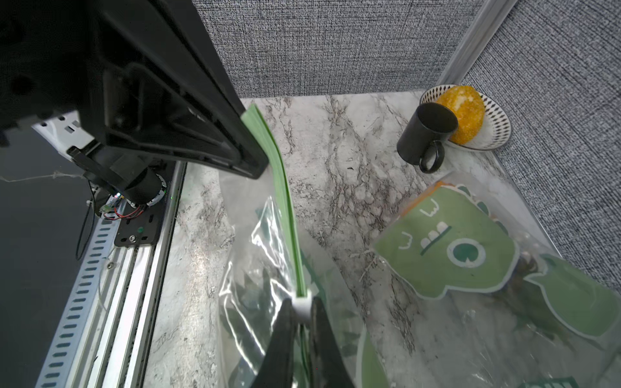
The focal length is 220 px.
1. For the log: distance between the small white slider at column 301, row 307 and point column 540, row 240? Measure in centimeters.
57.2 cm
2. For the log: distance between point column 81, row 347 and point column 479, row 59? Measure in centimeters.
100.6 cm
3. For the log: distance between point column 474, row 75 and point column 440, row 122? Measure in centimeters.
29.6 cm
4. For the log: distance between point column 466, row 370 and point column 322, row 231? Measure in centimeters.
28.6 cm
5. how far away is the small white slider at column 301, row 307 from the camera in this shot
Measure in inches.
Estimated at 3.3 in.
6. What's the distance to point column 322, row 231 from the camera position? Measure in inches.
Close to 16.4 in.
